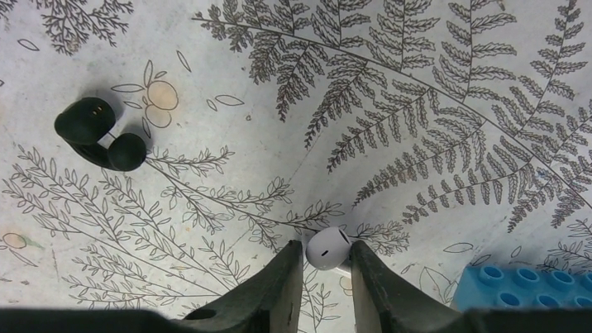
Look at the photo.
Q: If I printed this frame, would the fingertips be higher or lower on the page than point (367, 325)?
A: higher
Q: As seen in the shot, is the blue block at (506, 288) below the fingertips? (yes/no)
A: yes
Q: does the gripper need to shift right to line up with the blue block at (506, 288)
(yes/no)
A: yes
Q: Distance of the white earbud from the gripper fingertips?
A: about 0.003 meters
